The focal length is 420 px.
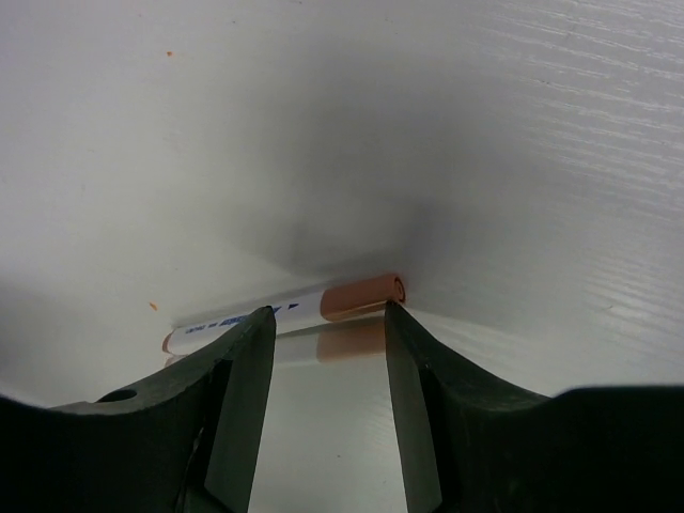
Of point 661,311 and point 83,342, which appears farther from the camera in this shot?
point 83,342

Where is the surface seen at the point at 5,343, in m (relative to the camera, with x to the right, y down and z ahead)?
(-0.223, 0.055, 0.275)

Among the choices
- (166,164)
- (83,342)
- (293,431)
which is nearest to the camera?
(166,164)

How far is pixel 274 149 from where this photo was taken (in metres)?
0.147

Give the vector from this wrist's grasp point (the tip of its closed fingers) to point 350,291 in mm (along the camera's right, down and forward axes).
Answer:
(7, -7, 9)

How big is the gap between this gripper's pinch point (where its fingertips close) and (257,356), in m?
0.037

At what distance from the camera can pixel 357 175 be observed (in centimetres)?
14.1

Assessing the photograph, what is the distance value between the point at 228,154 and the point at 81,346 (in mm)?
170

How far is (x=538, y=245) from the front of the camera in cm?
13.1

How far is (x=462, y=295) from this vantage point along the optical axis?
0.484 ft

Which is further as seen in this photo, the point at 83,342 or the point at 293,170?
the point at 83,342

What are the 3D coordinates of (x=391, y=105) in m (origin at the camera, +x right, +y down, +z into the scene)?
(0.014, -0.047, 0.127)

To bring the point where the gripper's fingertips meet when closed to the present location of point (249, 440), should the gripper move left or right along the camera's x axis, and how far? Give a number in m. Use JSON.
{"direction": "left", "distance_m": 0.020}

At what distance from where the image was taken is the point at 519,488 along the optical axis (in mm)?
45

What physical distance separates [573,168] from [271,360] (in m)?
0.110

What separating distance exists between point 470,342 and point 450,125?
3.07 inches

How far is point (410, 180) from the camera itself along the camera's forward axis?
5.34 inches

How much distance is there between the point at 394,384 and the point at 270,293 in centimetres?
7.1

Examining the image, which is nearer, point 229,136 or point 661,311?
point 661,311

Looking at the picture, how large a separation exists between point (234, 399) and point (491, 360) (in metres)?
0.100

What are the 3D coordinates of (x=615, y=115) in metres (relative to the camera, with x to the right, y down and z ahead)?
(0.071, -0.038, 0.110)

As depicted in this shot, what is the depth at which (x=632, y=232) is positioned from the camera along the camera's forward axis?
0.396ft

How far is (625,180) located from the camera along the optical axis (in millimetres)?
115

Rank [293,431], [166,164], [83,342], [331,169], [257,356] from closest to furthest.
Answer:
1. [257,356]
2. [331,169]
3. [166,164]
4. [293,431]
5. [83,342]

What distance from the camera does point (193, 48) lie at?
140mm

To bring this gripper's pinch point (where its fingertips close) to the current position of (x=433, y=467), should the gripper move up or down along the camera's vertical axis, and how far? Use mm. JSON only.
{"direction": "down", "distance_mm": 17}

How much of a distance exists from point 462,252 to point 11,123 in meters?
0.199
